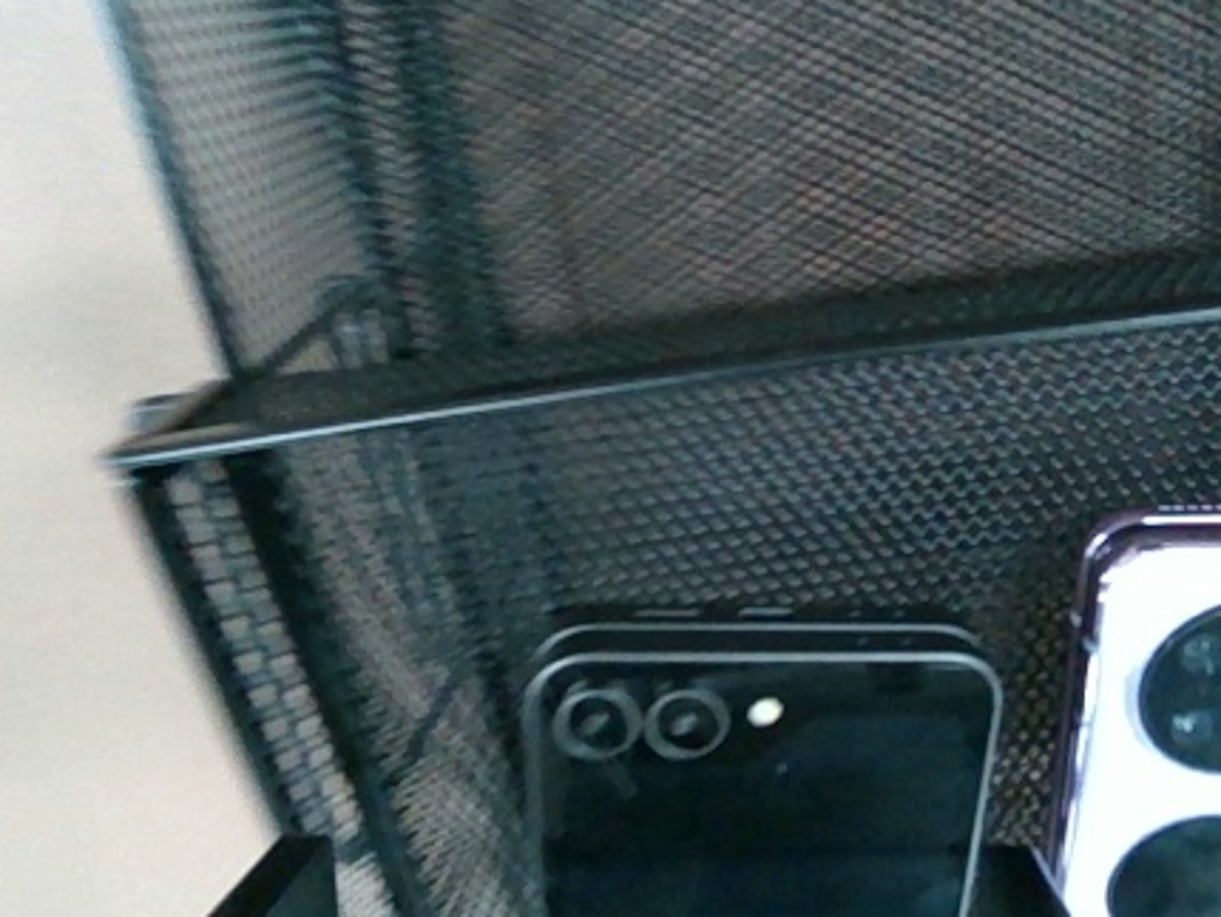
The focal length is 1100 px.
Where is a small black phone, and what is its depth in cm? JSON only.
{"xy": [762, 782], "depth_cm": 16.7}
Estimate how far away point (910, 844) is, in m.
0.173
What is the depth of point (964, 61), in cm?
26.1
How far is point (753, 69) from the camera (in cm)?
26.3
